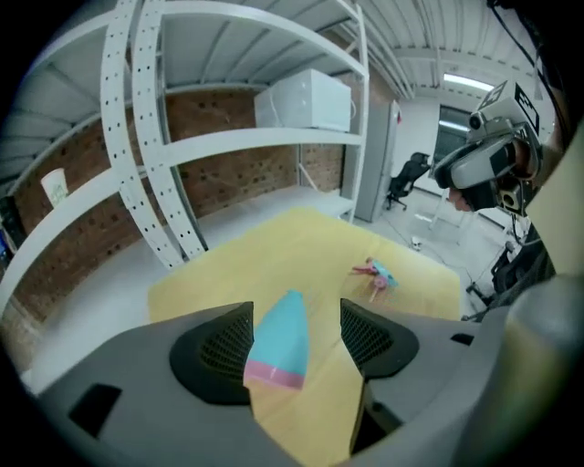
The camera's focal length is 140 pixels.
Question: Let me know the depth of pixel (x=287, y=108). Roughly is fine.
Answer: Approx. 19 inches.

Question: Of pixel (x=286, y=181) and pixel (x=356, y=310), which has the smaller depth?
Answer: Pixel (x=356, y=310).

Question: Length of the straight line joining pixel (x=287, y=108) and pixel (x=312, y=299)? Roughly is fine.
Answer: Approx. 27 inches.

Question: Give me the depth of pixel (x=338, y=191). Roughly is fine.
Answer: Approx. 77 inches.

Question: Where along the depth axis is pixel (x=404, y=134), counting from the camera? Roughly is fine.
Answer: Approx. 105 inches.

Question: What distance is pixel (x=312, y=299) from the camera at? Roughly is fine.
Answer: Approx. 10 inches.

Question: What's the camera's distance to pixel (x=401, y=295)? Roughly is fine.
Answer: Approx. 9 inches.

